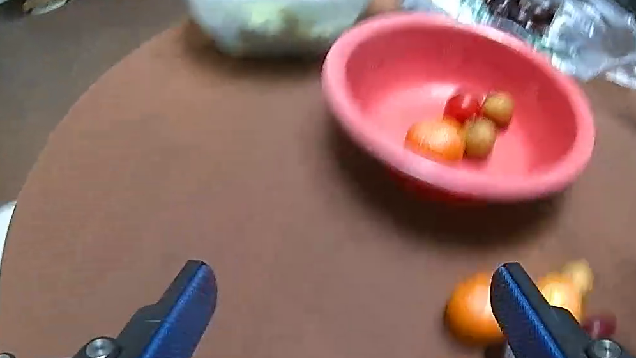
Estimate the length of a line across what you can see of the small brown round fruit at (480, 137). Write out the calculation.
Actual span: about 3.0 cm
Edge pixels: (480, 117), (480, 158)
Span in the image = 158 - 117 = 41 px
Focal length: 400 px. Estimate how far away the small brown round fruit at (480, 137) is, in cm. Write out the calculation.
Depth = focal length * actual span / span in the image = 400 * 3.0 / 41 = 29.3 cm
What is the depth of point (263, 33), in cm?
31.9
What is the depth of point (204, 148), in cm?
27.8
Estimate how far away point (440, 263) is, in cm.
23.2
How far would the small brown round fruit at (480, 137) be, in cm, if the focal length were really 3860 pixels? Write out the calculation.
Depth = focal length * actual span / span in the image = 3860 * 3.0 / 41 = 282.4 cm
